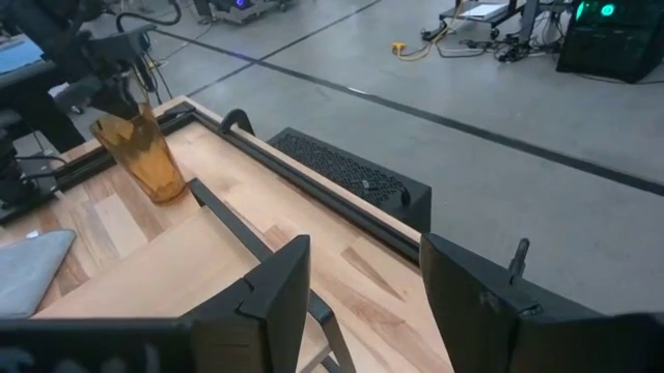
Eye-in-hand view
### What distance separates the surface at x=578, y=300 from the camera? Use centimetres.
approx. 119 cm

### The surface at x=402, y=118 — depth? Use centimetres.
approx. 221 cm

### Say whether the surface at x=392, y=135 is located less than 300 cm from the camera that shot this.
yes

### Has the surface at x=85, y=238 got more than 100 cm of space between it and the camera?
no

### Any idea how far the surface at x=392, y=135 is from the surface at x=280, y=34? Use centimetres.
approx. 245 cm

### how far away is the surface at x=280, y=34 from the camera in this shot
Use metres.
approx. 3.83 m

